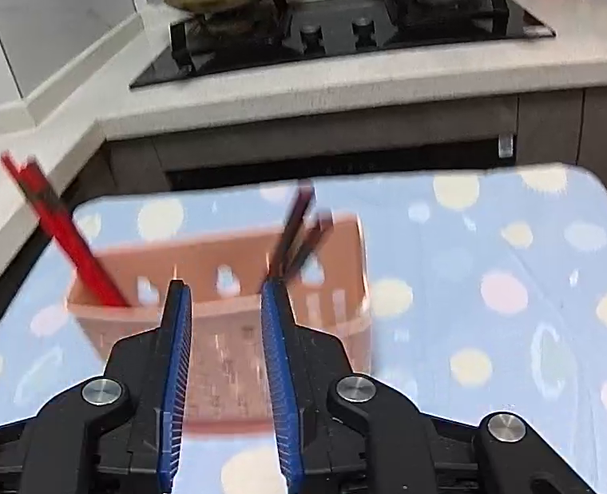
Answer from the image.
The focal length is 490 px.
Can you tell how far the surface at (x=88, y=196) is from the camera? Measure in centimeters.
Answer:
72.5
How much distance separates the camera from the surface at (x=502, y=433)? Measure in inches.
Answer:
2.9
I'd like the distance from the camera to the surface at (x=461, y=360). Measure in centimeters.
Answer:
37.8
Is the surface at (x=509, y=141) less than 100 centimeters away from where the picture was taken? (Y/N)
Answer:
Y
